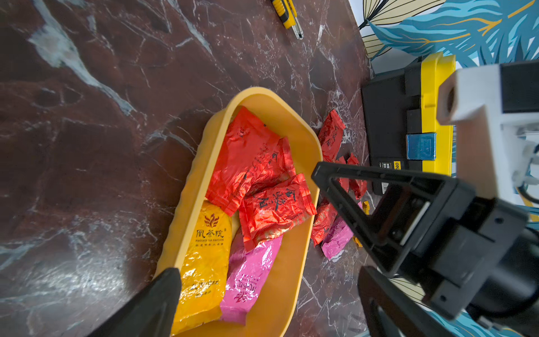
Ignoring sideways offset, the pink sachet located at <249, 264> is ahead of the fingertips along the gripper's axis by 9 centimeters.
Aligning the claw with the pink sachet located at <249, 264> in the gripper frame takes 2 centimeters to the left and 10 centimeters down.
